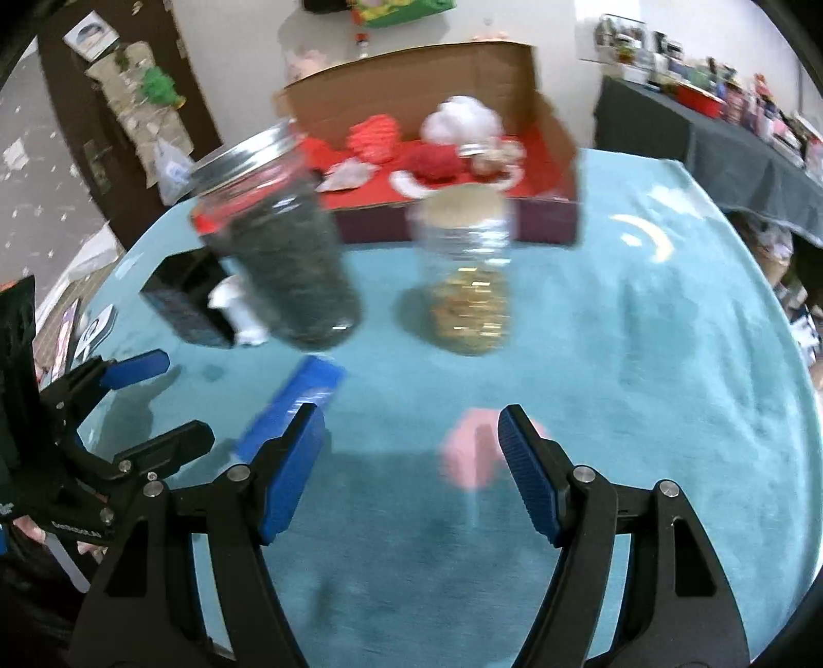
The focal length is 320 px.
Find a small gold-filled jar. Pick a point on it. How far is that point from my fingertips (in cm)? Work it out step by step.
Where the fingertips would meet: at (411, 415), depth ≈ 12.9 cm
Small gold-filled jar: at (464, 226), depth ≈ 11.2 cm
Ahead = object depth - fingertip depth = 11.2 - 12.9 = -1.7 cm
Right of the fingertips ≈ 1.9 cm
Down from the fingertips ≈ -7.4 cm
Straight-line distance = √(ahead² + right² + down²) = √((-1.7)² + 1.9² + (-7.4)²) = 7.8 cm
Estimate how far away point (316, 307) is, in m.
0.166
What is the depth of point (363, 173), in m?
0.309
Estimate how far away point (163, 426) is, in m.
0.172
